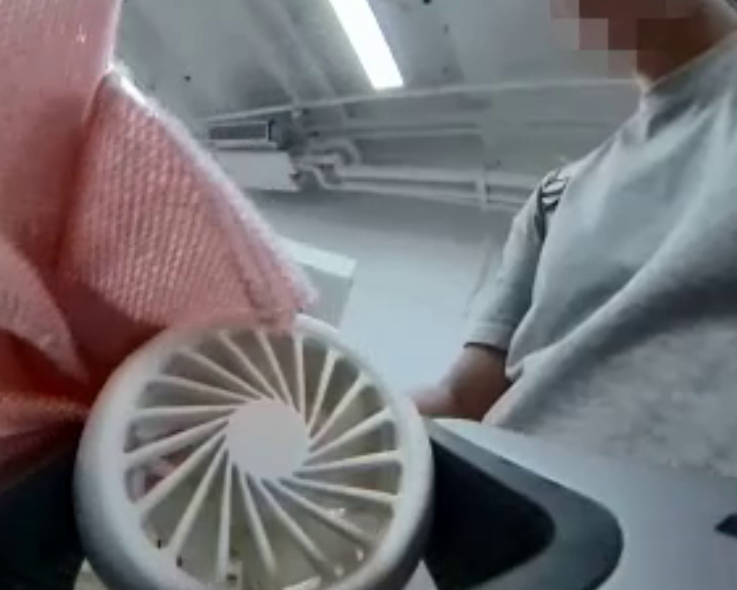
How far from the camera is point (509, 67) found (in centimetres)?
263.7

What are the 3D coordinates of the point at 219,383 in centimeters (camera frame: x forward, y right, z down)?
(9.8, -3.7, 2.4)

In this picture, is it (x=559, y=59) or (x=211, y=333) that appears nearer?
(x=211, y=333)

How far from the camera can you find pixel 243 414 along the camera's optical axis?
0.096m

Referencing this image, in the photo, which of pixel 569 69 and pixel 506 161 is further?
pixel 506 161

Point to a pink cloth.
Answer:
[40, 183]

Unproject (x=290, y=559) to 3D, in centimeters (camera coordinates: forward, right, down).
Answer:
(9.2, -1.6, 6.7)

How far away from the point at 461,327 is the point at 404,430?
2.849 metres

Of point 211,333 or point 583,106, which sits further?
point 583,106

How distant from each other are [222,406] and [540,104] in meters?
3.185

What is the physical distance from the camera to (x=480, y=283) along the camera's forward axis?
9.748 ft

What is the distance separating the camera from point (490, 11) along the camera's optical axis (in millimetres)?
2286

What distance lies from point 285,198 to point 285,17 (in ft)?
5.991

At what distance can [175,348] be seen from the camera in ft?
0.300

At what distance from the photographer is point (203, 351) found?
9.5 cm

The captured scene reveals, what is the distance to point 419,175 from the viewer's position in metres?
2.733

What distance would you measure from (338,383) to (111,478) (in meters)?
0.061

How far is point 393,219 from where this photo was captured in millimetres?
3428
